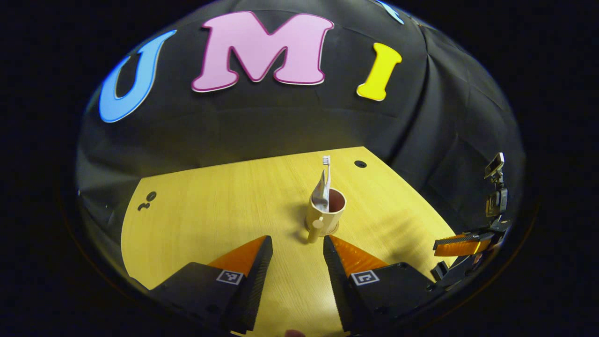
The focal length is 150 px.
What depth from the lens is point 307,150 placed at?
1.986ft

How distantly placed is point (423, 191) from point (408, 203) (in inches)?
22.90

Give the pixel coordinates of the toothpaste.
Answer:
[320, 194]

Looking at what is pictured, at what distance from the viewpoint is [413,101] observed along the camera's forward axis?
0.52m

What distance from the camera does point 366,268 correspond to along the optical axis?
0.07 m

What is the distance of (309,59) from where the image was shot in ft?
1.00

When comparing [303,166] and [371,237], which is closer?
[371,237]

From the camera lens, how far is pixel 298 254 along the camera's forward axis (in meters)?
0.28

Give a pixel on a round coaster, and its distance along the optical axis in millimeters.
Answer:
(333, 230), 339 millimeters

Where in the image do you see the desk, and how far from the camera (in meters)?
(210, 215), 0.335 meters

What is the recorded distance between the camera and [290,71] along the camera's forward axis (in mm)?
324

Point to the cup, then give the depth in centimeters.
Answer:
(325, 211), 26.7 centimeters

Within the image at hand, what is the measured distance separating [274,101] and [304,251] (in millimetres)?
449

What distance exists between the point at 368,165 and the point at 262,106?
48.3 cm

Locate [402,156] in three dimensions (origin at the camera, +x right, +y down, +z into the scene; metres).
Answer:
(0.591, -0.099, 0.706)

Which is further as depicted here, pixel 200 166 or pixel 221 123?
pixel 200 166

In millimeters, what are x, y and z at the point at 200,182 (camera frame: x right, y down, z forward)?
(-331, 42, 426)

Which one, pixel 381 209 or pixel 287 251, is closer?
pixel 287 251

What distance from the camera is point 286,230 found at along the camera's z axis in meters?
0.33

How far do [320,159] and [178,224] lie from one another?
0.56 metres

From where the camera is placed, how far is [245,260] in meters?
0.09
